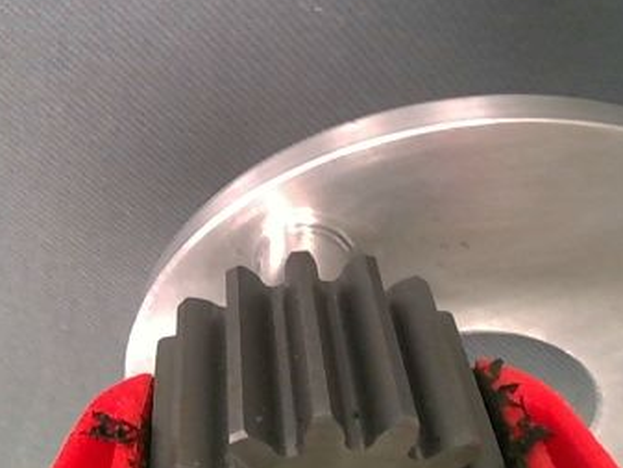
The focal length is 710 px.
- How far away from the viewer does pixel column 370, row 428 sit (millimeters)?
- Close to 78 millimeters.
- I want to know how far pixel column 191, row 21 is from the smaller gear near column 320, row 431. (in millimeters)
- About 63 millimeters, straight-line.
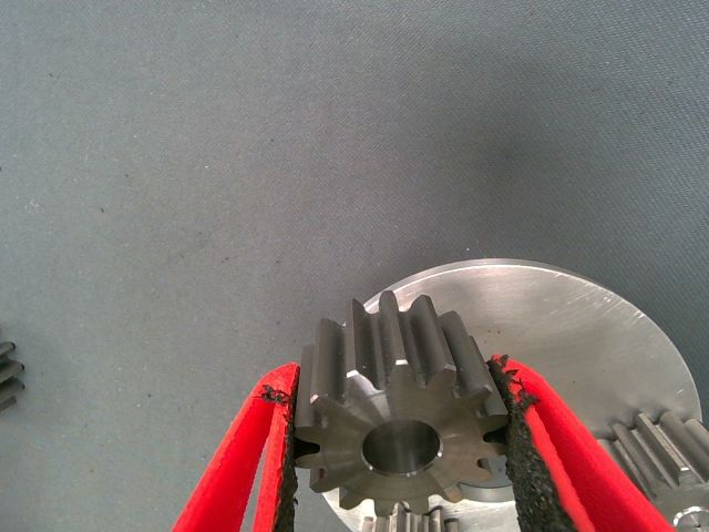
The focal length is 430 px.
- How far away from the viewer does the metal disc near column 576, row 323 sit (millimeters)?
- Close to 141 millimeters.
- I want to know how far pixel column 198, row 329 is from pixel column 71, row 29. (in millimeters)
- About 117 millimeters, straight-line.
